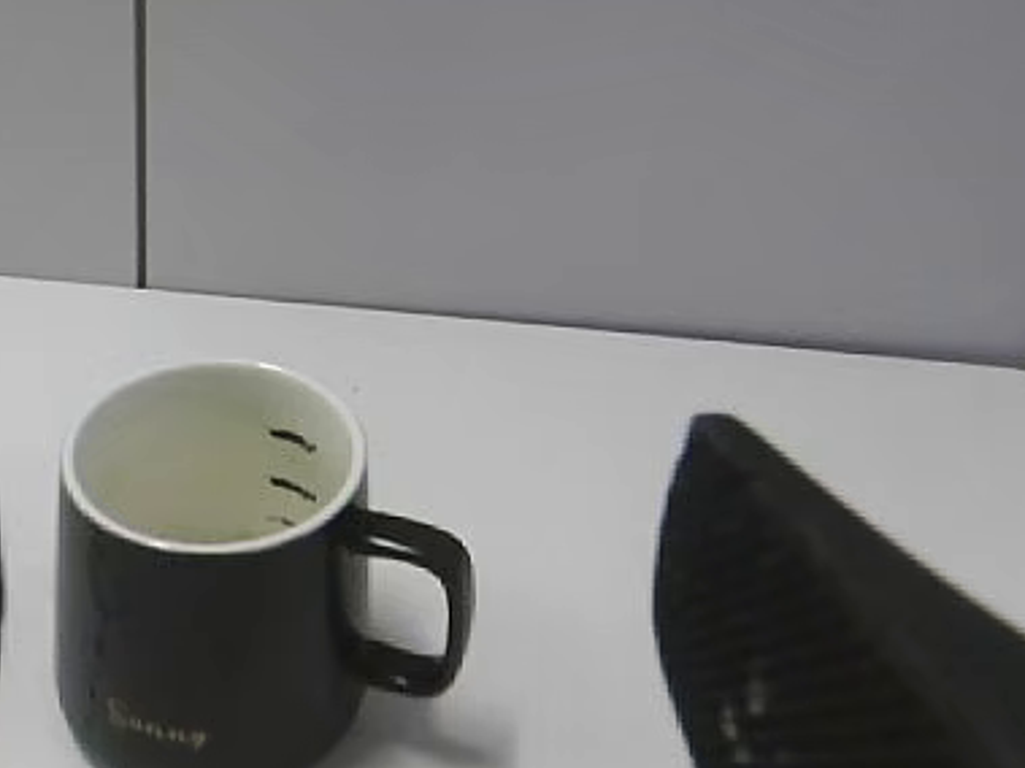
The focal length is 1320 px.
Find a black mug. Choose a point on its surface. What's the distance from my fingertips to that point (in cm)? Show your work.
Where the fingertips would meet: pixel (338, 537), depth ≈ 12.1 cm
Black mug: pixel (217, 590), depth ≈ 31.8 cm
Forward = object depth - fingertip depth = 31.8 - 12.1 = 19.7 cm
Right of the fingertips ≈ -3.1 cm
Down from the fingertips ≈ 5.4 cm
Distance = sqrt(forward^2 + right^2 + down^2) = sqrt(19.7^2 + (-3.1)^2 + 5.4^2) = 20.7 cm
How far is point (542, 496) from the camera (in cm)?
46.4
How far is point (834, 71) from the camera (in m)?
0.495
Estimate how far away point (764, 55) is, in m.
0.495
